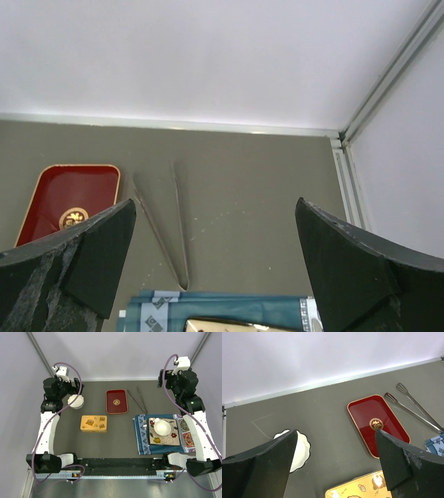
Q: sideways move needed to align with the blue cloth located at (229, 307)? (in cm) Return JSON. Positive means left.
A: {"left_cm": -1.7}
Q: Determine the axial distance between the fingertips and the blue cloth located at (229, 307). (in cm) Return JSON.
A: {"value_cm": 3.6}
